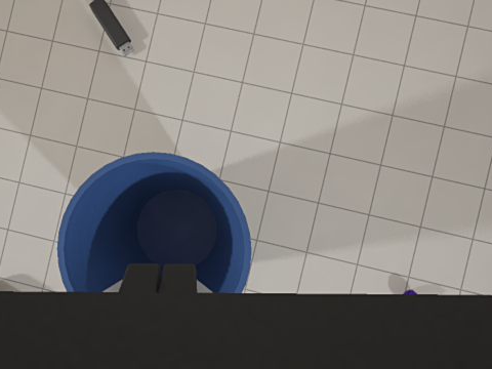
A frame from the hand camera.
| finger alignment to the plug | 42 millimeters to the left and 107 millimeters up |
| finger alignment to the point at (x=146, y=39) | 20 millimeters to the left and 100 millimeters up |
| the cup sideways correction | 14 millimeters to the left |
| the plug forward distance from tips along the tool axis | 178 millimeters |
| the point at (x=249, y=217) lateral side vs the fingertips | Right |
